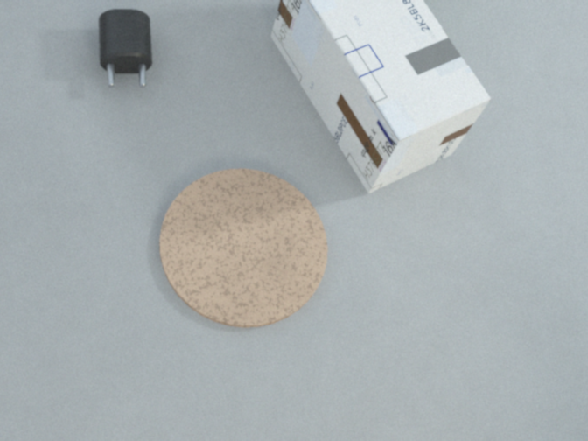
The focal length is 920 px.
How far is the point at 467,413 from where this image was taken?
1.733ft

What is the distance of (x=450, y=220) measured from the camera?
0.576 meters

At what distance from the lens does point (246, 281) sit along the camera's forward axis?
532 mm

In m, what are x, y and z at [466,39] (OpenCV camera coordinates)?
(0.119, -0.125, 0.634)

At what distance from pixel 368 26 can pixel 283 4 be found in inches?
2.54

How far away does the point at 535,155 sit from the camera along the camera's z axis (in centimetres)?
60.6

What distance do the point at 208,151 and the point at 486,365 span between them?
21.1 centimetres

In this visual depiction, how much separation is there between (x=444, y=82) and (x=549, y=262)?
0.451ft

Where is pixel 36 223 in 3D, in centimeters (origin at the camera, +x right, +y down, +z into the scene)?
(-14.8, 0.2, 52.9)

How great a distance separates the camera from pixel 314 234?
55.2cm

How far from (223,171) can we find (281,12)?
108 mm

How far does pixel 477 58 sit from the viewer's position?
629 millimetres

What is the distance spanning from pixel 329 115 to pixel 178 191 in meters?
0.106

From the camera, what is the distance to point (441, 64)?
0.533m

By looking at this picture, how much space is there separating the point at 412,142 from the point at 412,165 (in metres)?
0.046

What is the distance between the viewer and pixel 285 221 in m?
0.552

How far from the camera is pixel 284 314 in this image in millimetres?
528

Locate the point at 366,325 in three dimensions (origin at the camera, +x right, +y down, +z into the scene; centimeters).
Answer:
(4.2, 6.1, 53.9)
